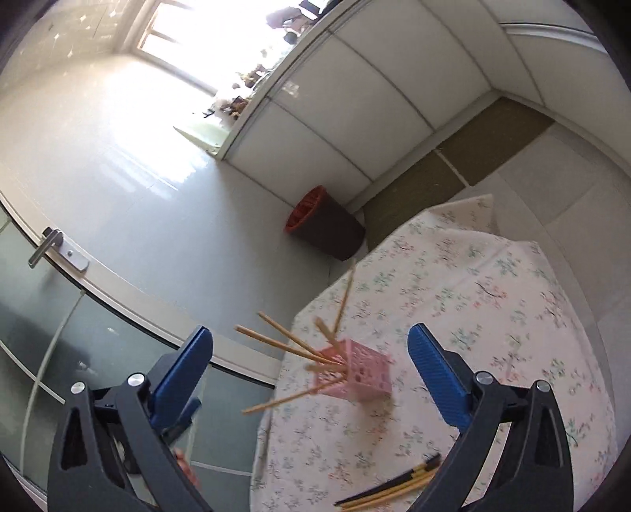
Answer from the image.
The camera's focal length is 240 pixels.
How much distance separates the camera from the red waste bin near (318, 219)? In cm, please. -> 99.4 centimeters
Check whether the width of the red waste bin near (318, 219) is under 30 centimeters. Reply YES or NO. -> YES
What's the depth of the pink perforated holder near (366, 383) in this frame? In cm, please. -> 30.1 centimeters
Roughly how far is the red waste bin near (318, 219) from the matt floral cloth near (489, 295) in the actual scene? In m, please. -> 0.786 meters
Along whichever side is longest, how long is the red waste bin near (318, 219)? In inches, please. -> 14.4 inches
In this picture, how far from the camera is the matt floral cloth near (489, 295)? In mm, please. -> 272 millimeters
